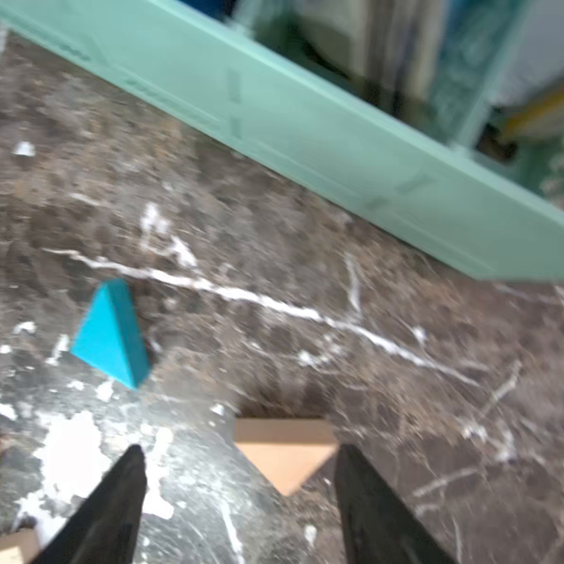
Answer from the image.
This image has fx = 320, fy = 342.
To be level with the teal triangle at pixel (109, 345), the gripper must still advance 7.2 centimeters.
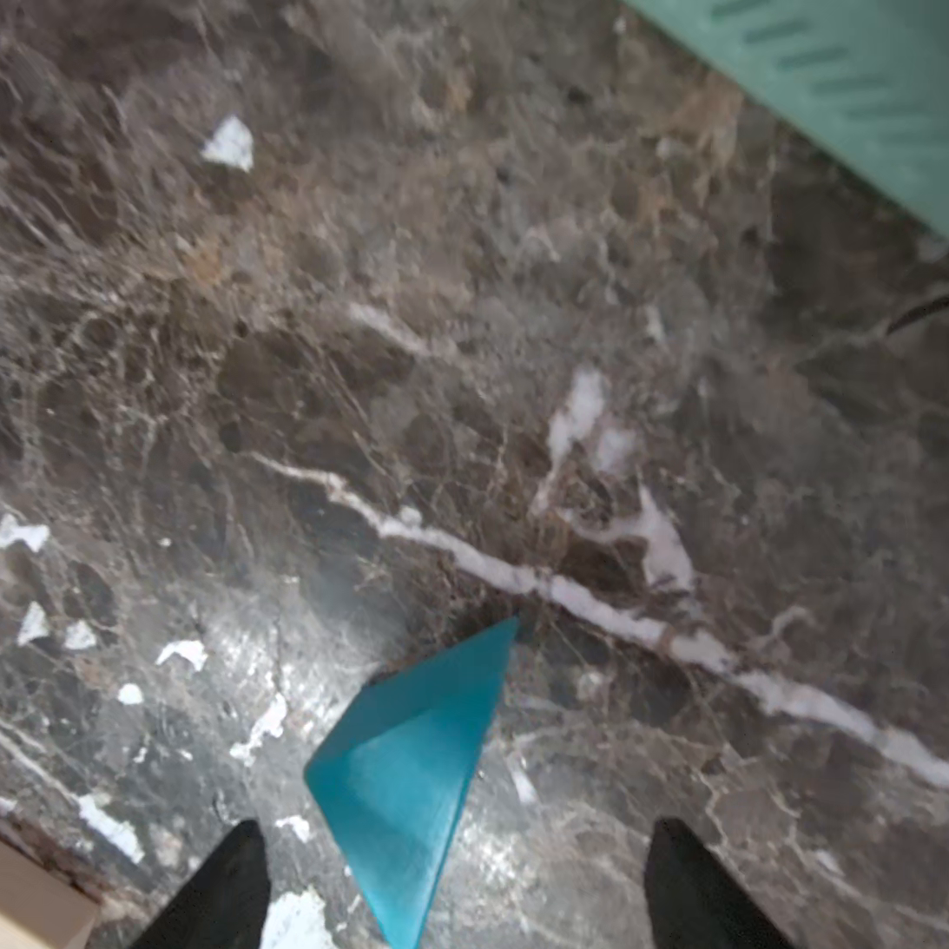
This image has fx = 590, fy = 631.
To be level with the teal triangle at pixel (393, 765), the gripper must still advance 0.9 centimeters.
